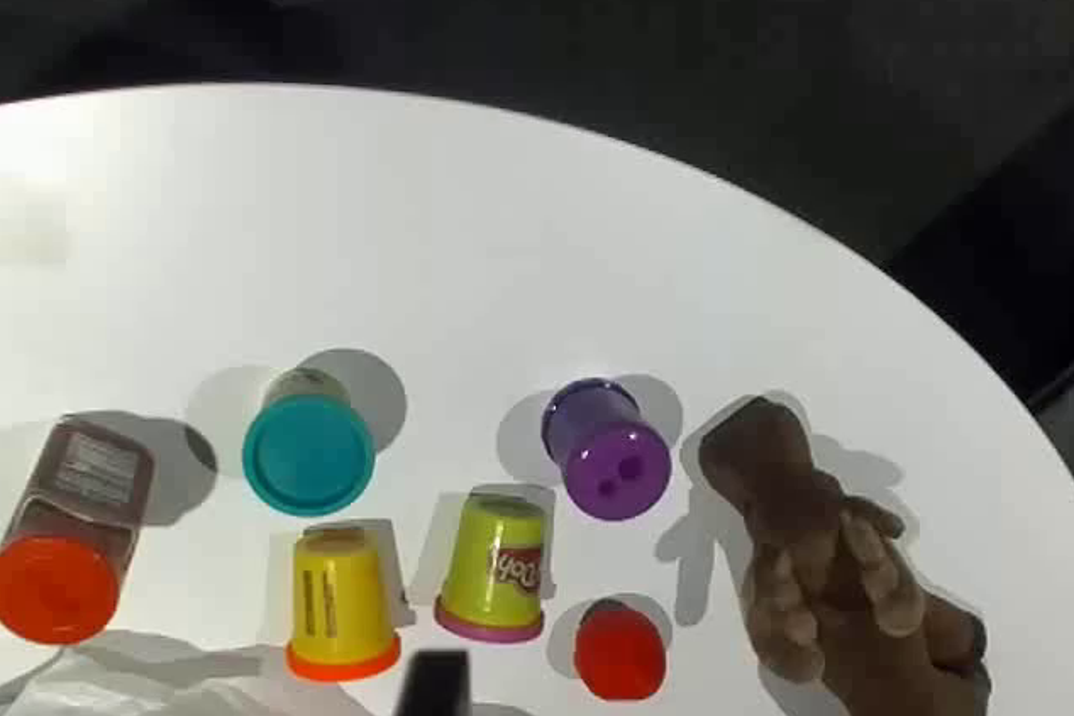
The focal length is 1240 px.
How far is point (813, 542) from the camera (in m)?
0.518
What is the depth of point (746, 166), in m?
1.307
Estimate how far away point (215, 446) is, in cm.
53.5
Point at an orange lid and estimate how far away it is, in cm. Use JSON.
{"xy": [51, 578], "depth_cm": 42.9}
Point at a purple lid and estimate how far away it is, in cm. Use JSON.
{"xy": [615, 471], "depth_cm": 50.8}
